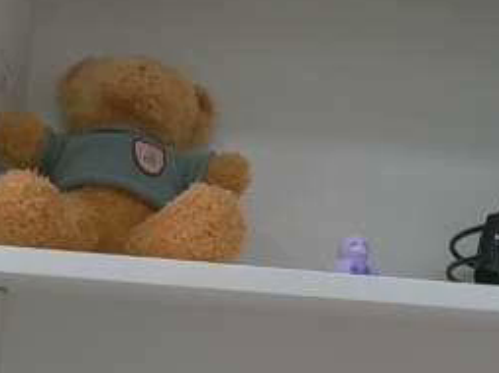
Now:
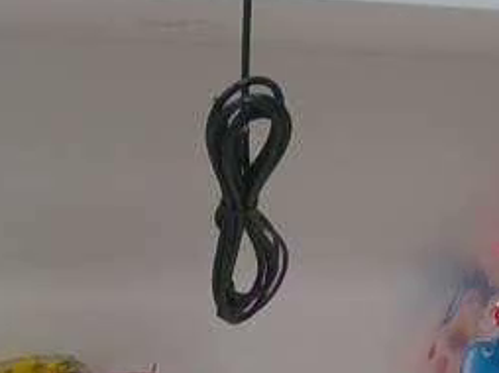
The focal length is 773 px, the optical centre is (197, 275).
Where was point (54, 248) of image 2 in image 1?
out of view
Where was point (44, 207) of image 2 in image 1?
out of view
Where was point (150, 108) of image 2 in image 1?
out of view
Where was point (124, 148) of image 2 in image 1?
out of view
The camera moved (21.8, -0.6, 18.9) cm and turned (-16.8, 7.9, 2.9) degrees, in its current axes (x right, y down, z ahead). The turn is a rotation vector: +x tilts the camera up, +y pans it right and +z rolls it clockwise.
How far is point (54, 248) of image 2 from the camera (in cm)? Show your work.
In image 1: out of view, so can't triangulate
Estimated depth: about 62.1 cm
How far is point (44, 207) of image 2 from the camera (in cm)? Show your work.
In image 1: out of view, so can't triangulate
Estimated depth: about 61.2 cm
